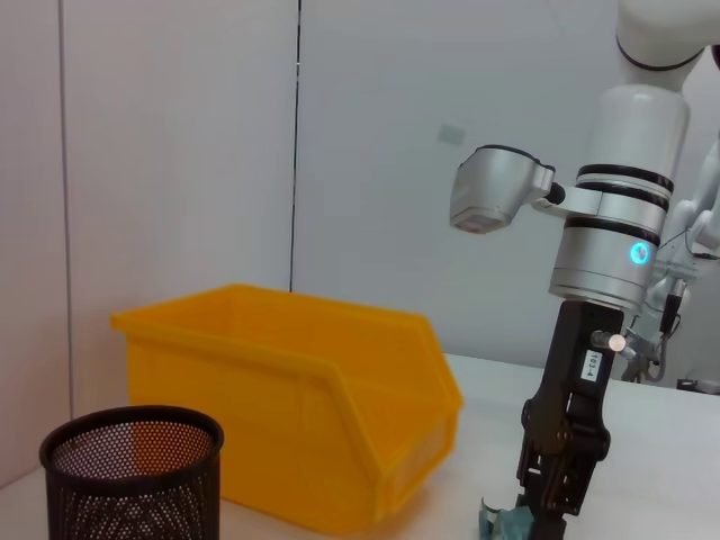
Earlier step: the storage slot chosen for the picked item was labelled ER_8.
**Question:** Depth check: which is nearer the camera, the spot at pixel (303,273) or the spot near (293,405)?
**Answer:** The spot near (293,405).

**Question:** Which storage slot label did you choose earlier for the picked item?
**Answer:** The storage slot chosen earlier was labelled ER_8.

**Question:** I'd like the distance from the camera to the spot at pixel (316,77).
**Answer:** 0.841 m.

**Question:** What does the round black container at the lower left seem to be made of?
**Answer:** It seems to be made of metal mesh.

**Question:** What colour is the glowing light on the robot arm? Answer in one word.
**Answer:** Blue

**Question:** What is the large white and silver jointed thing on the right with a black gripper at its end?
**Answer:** A robot arm

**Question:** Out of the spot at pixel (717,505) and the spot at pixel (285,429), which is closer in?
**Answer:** The spot at pixel (285,429).

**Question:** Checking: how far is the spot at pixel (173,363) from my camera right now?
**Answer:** 0.460 m.

